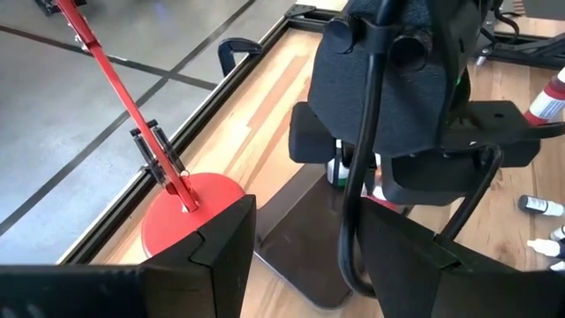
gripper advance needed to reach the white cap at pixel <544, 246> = 17cm
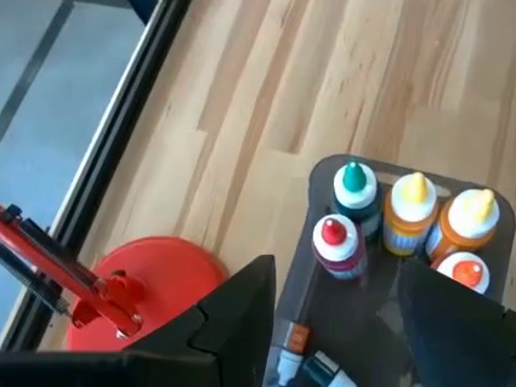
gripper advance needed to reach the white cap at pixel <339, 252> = 12cm
